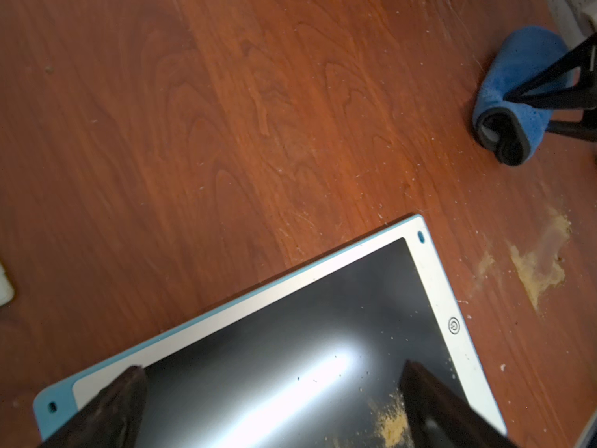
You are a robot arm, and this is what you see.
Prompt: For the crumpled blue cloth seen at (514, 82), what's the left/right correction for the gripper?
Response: In the left-right direction, the crumpled blue cloth seen at (514, 82) is displaced from the claw by 0.254 m to the right.

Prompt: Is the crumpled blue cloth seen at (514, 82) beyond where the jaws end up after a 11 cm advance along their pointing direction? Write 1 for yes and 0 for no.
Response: 1

